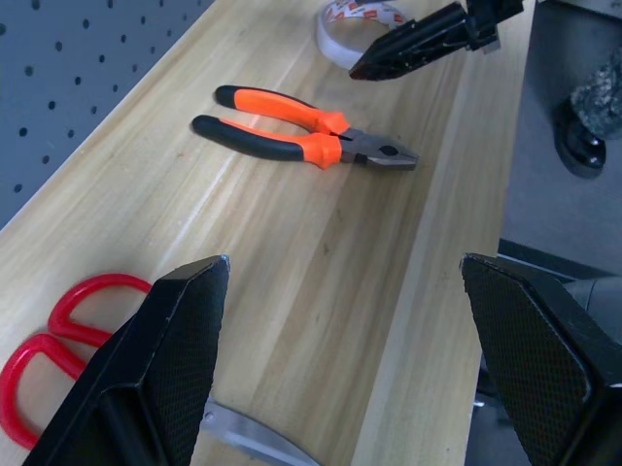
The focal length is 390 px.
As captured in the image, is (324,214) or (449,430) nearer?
(449,430)

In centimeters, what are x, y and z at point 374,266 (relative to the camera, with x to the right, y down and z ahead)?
(4.3, 2.2, 25.3)

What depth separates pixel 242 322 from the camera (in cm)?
23.0

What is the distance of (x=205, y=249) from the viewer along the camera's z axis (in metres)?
0.249

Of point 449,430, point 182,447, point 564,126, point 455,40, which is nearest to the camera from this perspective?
point 182,447

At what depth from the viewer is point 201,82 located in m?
0.316

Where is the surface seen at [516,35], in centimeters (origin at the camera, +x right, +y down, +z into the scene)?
(21.5, -20.5, 39.2)

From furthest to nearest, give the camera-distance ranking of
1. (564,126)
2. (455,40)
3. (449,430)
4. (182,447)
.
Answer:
(564,126) > (455,40) > (449,430) > (182,447)

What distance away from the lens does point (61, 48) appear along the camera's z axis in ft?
0.800

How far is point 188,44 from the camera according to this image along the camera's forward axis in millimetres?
337

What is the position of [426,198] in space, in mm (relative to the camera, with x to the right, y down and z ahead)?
(85, -25, 281)

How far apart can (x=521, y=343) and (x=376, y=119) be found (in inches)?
10.40

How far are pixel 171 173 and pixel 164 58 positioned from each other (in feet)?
0.398

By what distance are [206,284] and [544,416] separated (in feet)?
0.236

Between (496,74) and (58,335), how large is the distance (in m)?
0.402

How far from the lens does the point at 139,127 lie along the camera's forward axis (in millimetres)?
289

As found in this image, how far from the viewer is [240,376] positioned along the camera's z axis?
21.6 cm

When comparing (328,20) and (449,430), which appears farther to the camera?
(328,20)

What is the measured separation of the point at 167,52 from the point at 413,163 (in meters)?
0.231

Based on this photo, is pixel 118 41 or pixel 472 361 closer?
pixel 472 361

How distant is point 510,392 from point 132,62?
34.1 cm

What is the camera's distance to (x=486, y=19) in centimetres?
23.9

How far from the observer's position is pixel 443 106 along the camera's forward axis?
1.074 feet
